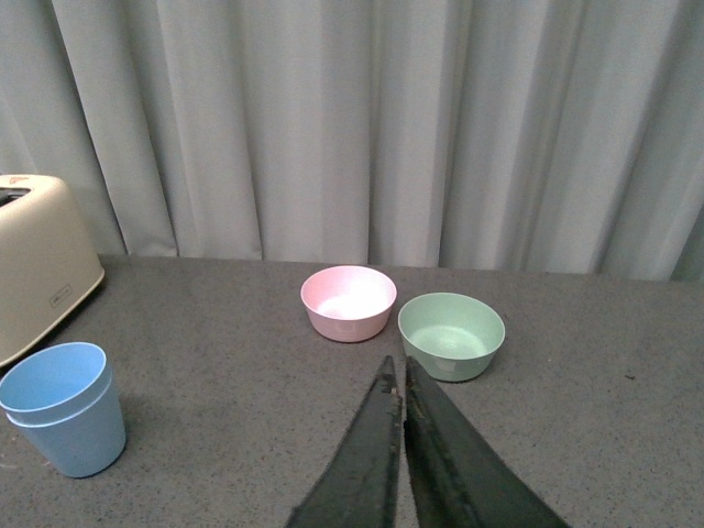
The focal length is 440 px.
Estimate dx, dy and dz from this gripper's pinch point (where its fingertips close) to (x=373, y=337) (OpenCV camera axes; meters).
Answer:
(0.018, 0.062, 0.448)

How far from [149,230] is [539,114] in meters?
0.609

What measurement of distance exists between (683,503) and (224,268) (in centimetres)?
61.3

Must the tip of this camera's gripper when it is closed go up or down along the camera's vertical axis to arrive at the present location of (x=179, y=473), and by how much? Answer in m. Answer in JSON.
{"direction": "down", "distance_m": 0.159}

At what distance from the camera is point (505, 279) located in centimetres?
66.8

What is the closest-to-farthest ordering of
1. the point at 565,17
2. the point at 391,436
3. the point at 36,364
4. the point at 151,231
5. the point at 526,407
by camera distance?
the point at 391,436 < the point at 36,364 < the point at 526,407 < the point at 565,17 < the point at 151,231

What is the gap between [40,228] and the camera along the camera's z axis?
1.711 ft

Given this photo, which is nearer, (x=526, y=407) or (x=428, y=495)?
(x=428, y=495)

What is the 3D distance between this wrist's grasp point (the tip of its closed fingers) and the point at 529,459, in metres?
0.368

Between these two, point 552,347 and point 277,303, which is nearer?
point 552,347

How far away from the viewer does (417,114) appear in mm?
582

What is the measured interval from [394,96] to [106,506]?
550 mm

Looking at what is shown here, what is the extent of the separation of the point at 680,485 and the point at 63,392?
54.6cm

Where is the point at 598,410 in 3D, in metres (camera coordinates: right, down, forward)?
(0.253, 0.145, 0.446)

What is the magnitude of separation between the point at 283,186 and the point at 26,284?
342 mm

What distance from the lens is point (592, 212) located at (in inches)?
25.47

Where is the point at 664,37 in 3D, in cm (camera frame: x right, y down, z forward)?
(37.1, -27.5, 51.6)

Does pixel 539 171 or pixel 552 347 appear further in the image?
pixel 539 171

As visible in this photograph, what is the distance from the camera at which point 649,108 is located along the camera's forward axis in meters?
0.565

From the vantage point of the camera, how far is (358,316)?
0.585 meters

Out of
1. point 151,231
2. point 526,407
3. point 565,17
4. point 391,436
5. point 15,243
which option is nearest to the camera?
point 391,436

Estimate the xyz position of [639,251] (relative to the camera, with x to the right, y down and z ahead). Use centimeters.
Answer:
(45.3, -2.8, 68.6)

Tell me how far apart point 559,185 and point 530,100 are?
0.151m

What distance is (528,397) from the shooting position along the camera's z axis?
1.514ft

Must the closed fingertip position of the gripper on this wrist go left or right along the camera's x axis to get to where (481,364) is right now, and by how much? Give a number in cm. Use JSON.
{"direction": "right", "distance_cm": 12.8}

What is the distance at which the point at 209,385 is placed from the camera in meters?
0.479

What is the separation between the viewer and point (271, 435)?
421mm
